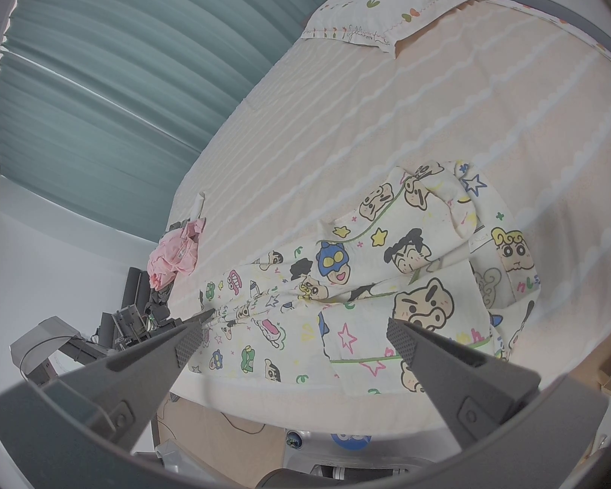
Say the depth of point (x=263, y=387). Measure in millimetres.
267 millimeters

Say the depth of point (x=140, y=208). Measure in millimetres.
1759 millimeters

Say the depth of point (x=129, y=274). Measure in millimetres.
1887 millimeters

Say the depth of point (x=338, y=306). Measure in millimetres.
194 millimeters

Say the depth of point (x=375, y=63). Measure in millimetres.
305 millimeters

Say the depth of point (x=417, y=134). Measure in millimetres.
221 millimeters

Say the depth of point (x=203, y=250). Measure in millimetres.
577 millimeters

